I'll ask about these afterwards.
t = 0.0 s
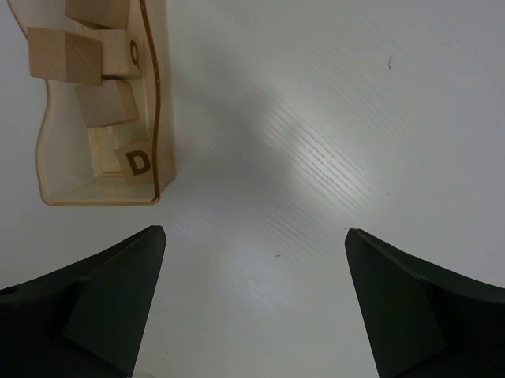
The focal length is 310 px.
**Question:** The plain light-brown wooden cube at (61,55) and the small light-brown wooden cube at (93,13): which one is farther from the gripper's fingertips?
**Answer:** the small light-brown wooden cube

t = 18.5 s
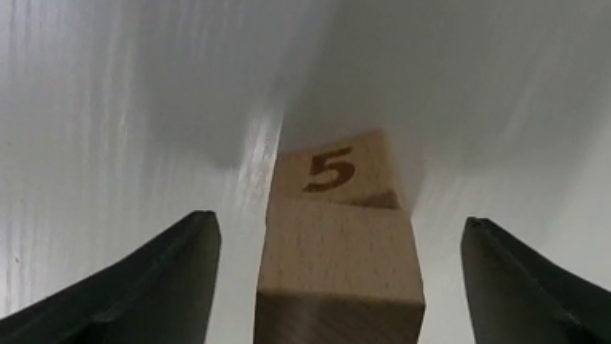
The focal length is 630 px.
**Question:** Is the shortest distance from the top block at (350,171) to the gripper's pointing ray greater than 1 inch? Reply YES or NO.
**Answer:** NO

